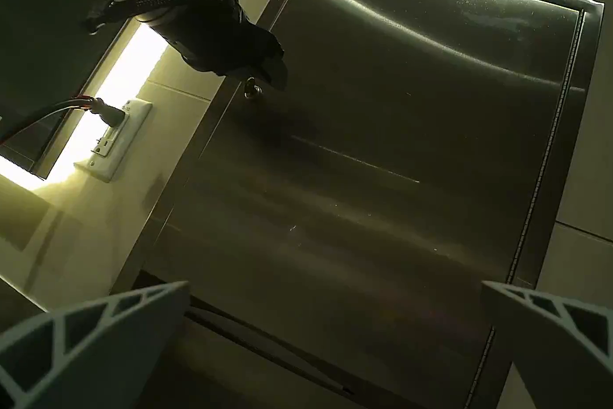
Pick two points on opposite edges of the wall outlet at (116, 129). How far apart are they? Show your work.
True size ≈ 12.0 cm
Endpoints: (92, 175), (134, 98)
Size in the image = √((134 - 92)² + (175 - 98)²) = 88 px
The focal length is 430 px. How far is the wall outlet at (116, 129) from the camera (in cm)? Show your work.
Depth = focal length × true size / size in the image = 430 × 12.0 / 88 = 58.6 cm
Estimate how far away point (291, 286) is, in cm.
46.5
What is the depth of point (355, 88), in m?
0.531
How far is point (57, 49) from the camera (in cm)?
57.8
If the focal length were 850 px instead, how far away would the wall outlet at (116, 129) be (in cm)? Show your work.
Depth = focal length × true size / size in the image = 850 × 12.0 / 88 = 115.9 cm
